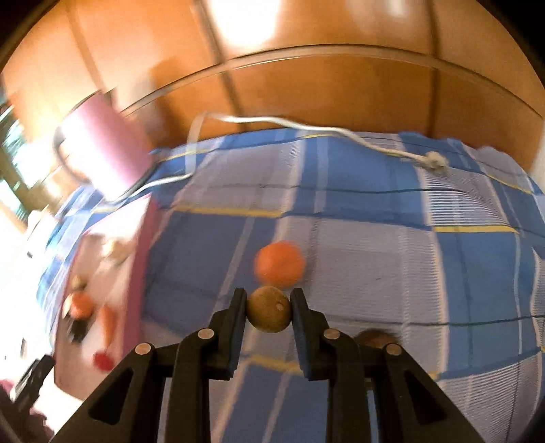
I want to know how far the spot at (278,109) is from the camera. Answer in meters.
0.346

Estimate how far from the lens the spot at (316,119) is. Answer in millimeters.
339

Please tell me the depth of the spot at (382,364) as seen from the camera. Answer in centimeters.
6.0

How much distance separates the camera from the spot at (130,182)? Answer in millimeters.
351

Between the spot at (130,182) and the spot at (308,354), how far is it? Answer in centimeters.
44.0

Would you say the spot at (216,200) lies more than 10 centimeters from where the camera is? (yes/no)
Yes.

